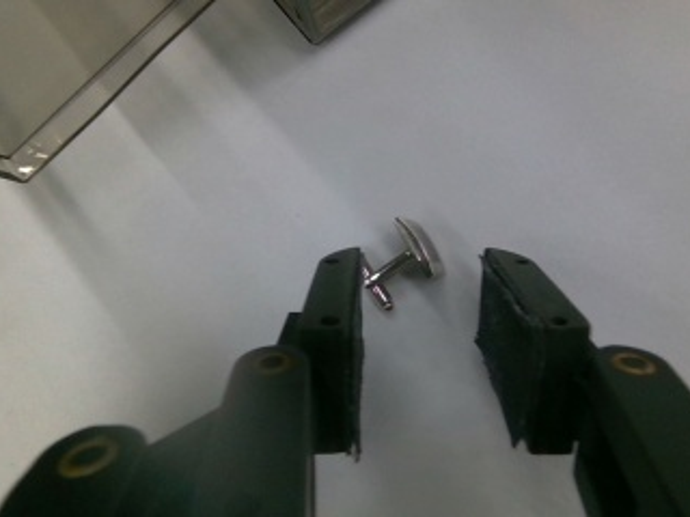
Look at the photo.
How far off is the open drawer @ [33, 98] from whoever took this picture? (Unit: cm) 9.7
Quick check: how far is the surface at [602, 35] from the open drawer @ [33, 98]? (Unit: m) 0.135
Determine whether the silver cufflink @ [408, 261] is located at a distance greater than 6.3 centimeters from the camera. Yes.
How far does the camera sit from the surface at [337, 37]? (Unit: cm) 13.3
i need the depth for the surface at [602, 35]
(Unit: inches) 4.7
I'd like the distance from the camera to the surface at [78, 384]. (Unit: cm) 13.5
